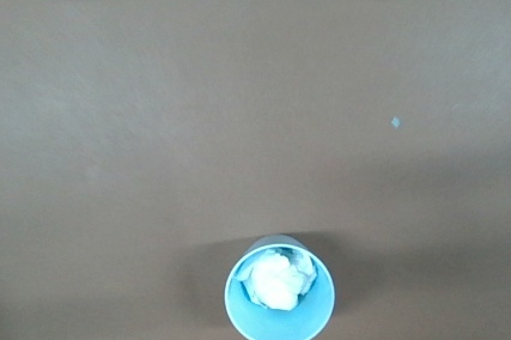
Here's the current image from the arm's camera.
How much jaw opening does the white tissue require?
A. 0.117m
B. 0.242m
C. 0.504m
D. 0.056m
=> D
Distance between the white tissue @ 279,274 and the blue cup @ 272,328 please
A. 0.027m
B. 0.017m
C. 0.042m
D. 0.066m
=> C
